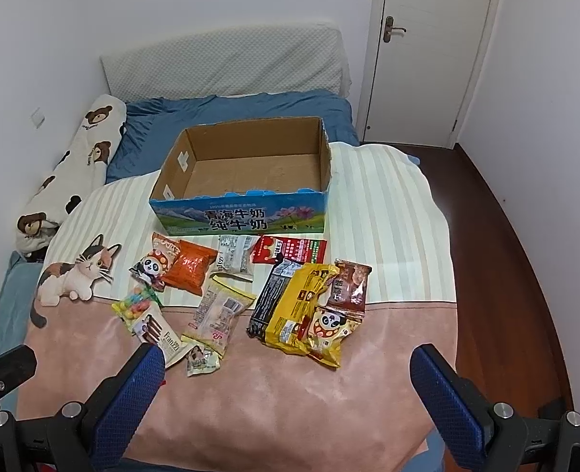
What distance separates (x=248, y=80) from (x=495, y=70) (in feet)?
5.829

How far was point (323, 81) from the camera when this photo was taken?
1.774 m

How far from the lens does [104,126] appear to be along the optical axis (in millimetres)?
1361

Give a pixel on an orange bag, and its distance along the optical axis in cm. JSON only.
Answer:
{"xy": [191, 267], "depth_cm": 55.4}

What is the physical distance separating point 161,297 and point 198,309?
8.6 cm

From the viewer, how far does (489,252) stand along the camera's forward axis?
62.78 inches

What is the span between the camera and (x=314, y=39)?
1.561 meters

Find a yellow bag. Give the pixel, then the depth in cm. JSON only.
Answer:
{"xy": [299, 307], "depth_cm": 48.6}

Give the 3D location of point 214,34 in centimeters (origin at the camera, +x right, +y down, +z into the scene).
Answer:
(-45.2, -124.6, 148.8)

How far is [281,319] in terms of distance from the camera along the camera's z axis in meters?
0.475

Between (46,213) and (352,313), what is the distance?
1.219m

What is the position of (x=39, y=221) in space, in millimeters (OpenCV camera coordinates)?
(-1012, -83, 888)

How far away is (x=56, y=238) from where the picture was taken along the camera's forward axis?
63.5 cm

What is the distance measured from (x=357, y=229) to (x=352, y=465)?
440 millimetres

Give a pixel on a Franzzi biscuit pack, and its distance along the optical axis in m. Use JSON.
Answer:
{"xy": [161, 334], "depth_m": 0.481}

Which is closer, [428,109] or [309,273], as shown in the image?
[309,273]

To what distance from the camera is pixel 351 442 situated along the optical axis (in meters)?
0.384

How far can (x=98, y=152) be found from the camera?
50.33 inches

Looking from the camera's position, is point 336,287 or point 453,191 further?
point 453,191

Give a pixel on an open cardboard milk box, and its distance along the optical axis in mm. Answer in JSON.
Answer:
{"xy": [173, 174], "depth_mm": 647}

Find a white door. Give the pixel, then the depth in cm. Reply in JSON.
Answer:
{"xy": [433, 34], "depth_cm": 153.2}

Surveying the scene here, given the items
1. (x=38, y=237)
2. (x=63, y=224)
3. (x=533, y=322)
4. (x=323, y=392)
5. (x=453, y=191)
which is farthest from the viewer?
(x=453, y=191)
